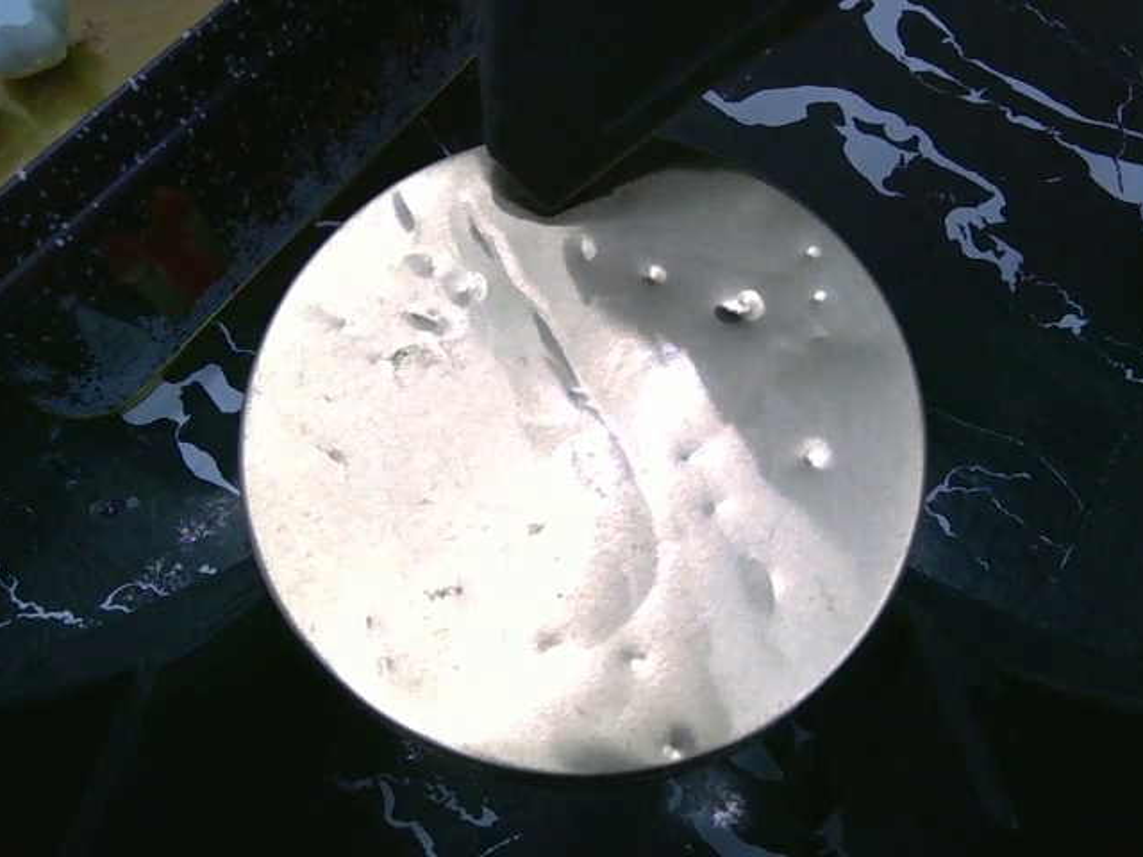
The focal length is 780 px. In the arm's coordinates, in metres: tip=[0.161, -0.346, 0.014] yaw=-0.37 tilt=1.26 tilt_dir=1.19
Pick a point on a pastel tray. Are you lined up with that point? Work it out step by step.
Pastel tray: pixel (90, 218)
Spot straight below the gripper: (582, 527)
Error right in the image ≈ -0.081 m
Error up in the image ≈ 0.041 m
Image right, in the arm's axes = (cos(yaw), sin(yaw)) = (cos(-0.37), sin(-0.37)) = (0.932, -0.362)
Image up, in the arm's axes = (-sin(yaw), cos(yaw)) = (0.362, 0.932)
Move = error right × image right + error up × image up = -0.081 × (0.932, -0.362) + 0.041 × (0.362, 0.932) = (-0.061, 0.068) m
Target = tip + move = (0.161, -0.346) + (-0.061, 0.068) = (0.100, -0.278) m
Distance to move = √((-0.061)² + 0.068²) = 0.091 m
Lined up (within 0.02 m)? 0.091 ≥ 0.02, so no
